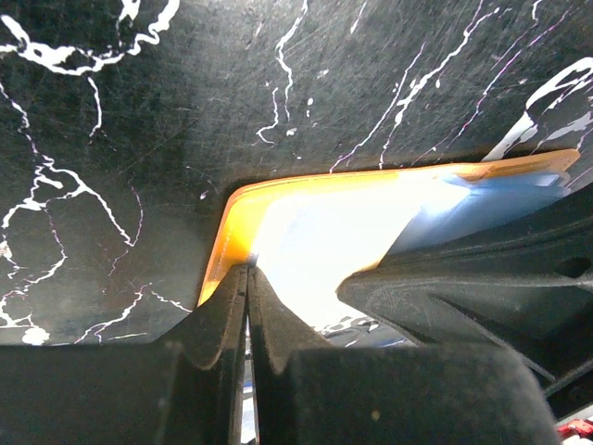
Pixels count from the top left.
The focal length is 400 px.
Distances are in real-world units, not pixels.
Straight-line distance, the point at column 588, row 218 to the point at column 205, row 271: 129 millimetres.
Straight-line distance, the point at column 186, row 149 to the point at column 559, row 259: 121 millimetres.
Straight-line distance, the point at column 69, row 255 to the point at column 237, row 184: 51 millimetres.
